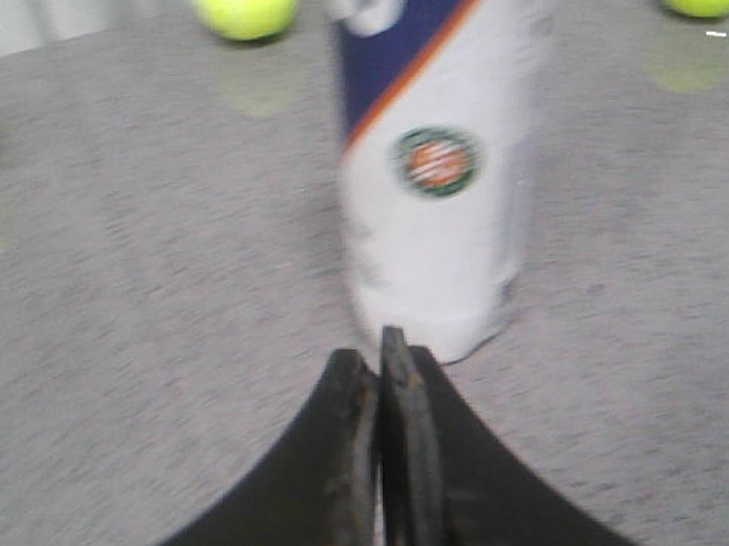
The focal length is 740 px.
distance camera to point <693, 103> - 45.8 cm
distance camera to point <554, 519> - 7.3 cm
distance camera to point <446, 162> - 23.7 cm
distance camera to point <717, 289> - 34.9 cm
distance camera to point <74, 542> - 28.0 cm
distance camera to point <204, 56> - 52.8 cm
